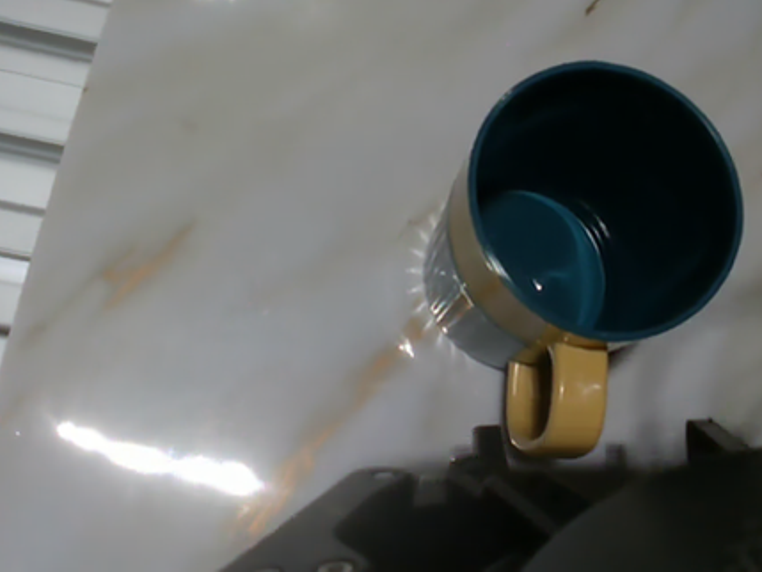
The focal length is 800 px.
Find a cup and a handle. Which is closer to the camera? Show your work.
Cup: at (585, 242), depth ≈ 33.4 cm
Handle: at (558, 397), depth ≈ 23.1 cm
Compare the depths: 23.1 < 33.4
Closer to the camera: handle
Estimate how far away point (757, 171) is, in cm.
35.9
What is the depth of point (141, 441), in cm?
28.5
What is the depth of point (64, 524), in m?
0.27
